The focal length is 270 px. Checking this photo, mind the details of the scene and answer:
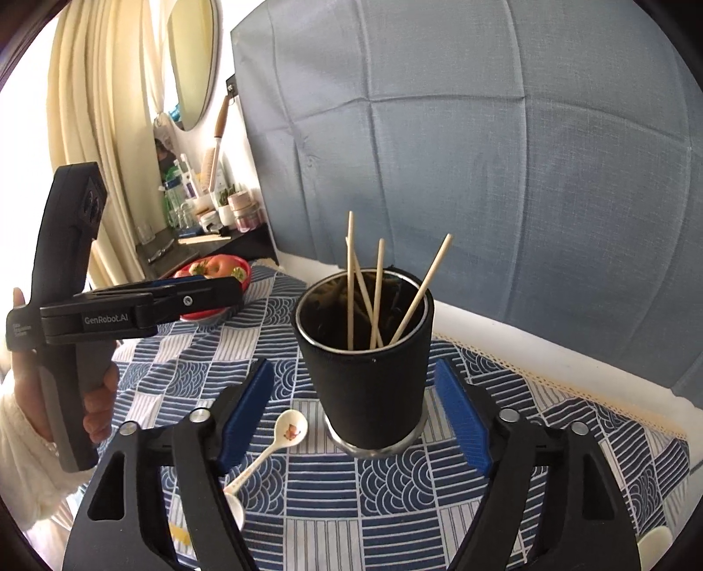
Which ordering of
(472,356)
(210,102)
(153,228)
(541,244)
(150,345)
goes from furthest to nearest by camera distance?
(153,228), (210,102), (150,345), (472,356), (541,244)

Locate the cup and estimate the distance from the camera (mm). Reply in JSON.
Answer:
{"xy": [369, 382], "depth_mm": 174}

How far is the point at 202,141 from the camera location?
2.313ft

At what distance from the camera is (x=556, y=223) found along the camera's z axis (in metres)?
0.23

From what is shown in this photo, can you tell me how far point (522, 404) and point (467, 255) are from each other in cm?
20.9

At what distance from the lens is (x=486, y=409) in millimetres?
82

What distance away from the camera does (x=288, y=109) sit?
1.353 feet

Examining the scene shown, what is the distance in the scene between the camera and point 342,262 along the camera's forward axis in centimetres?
54.3

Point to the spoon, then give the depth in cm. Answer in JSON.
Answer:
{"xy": [286, 432], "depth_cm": 27.8}

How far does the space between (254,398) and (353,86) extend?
0.40 metres

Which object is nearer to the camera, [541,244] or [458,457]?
[458,457]

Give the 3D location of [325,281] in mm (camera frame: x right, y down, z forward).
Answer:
(-21, -9, 234)

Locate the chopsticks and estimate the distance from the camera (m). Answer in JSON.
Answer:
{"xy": [378, 290], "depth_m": 0.234}

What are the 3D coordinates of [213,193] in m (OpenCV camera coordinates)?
(-0.419, -0.302, 0.717)

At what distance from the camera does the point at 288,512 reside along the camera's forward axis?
19.8cm

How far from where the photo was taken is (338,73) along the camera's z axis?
0.31m

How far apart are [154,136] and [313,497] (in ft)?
4.40

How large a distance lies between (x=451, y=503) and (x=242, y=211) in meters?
0.71

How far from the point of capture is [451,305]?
16.22 inches

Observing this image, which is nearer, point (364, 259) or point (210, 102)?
point (364, 259)
